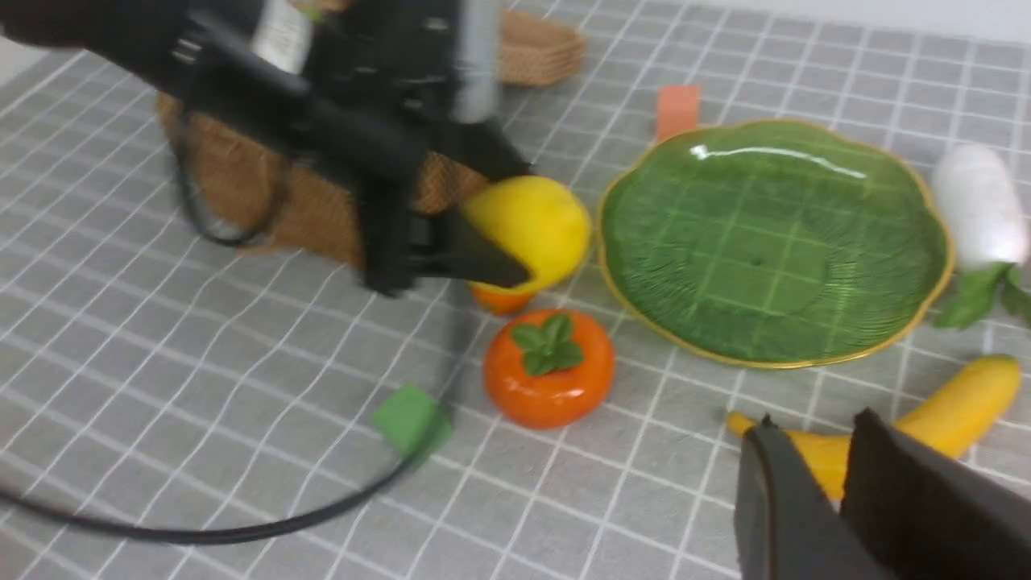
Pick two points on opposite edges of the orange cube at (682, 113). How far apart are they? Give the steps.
Physical size: about 3.6 cm
Opposite edges: (656, 112), (698, 114)
Apparent size = sqrt((698 - 656)^2 + (114 - 112)^2) = 42 px
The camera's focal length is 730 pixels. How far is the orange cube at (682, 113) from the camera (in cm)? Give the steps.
Distance = focal length * physical size / apparent size = 730 * 3.6 / 42 = 62.6 cm
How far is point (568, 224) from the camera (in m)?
0.380
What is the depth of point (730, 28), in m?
0.776
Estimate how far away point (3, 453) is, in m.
0.540
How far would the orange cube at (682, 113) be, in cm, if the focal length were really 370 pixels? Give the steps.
Distance = focal length * physical size / apparent size = 370 * 3.6 / 42 = 31.7 cm
